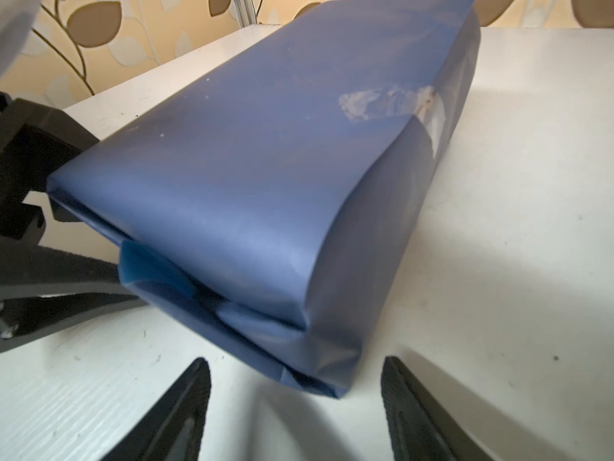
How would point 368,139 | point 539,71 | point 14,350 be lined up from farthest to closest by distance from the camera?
point 539,71 → point 14,350 → point 368,139

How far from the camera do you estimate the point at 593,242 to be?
5.08 inches

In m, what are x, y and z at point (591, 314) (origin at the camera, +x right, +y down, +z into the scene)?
(0.116, 0.032, 0.111)

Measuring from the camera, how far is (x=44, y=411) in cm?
11.8

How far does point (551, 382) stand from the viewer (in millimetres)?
99

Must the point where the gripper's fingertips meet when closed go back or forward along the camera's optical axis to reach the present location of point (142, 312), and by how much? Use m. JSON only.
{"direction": "forward", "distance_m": 0.048}

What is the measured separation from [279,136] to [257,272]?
4.9 centimetres

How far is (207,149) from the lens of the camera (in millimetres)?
92

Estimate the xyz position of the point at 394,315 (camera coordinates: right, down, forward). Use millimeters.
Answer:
(40, 37, 122)

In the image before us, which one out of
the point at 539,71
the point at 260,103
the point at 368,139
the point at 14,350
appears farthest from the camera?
the point at 539,71

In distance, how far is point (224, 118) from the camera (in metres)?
0.105

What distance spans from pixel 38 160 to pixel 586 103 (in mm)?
361

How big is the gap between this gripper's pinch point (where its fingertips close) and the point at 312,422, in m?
0.023

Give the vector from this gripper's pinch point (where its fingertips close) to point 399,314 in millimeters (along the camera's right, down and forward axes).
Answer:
(48, -12, 27)

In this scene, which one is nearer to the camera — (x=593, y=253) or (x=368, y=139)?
(x=368, y=139)

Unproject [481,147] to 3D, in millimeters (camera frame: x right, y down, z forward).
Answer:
(123, -55, 186)

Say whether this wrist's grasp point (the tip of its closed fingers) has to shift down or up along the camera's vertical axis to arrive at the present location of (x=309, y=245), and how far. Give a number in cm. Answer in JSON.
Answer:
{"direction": "up", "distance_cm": 4.5}

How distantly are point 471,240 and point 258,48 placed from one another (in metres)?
0.164

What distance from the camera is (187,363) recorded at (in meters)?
0.122

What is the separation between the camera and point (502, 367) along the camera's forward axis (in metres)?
0.104

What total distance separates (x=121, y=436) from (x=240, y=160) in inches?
4.71

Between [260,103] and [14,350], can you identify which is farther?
[14,350]

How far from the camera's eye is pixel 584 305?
0.370 ft

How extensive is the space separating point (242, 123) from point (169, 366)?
0.111 meters

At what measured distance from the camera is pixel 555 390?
0.097m

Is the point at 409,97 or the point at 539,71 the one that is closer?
the point at 409,97

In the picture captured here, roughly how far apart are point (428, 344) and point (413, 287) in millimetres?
25
